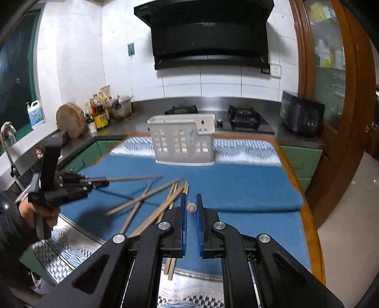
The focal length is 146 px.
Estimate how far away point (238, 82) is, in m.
0.991
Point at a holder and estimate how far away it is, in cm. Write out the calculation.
Pixel: (182, 142)
Endpoints: (152, 139), (213, 139)
Span in pixels = 213 − 152 = 61 px
Actual span ≈ 18.5 cm
Depth = focal length × actual span ÷ span in pixels = 146 × 18.5 ÷ 61 = 44.3 cm
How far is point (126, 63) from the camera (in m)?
1.049
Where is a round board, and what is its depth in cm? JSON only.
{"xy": [70, 123], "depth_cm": 84.4}
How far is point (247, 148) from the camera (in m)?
0.512
